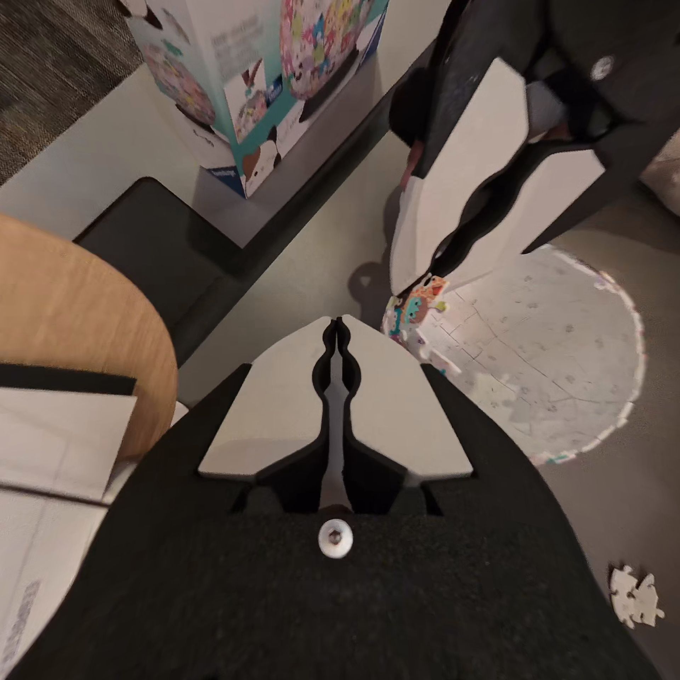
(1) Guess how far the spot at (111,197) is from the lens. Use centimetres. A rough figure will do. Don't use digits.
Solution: Twenty-two centimetres
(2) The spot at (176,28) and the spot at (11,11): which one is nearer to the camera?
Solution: The spot at (176,28)
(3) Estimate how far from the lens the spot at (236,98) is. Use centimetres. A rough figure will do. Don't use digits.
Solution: Fifteen centimetres
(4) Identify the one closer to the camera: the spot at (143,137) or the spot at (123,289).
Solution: The spot at (123,289)
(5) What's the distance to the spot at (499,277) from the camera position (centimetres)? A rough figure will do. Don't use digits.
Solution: Seventeen centimetres
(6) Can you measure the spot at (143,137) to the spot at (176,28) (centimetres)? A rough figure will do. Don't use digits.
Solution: Fourteen centimetres
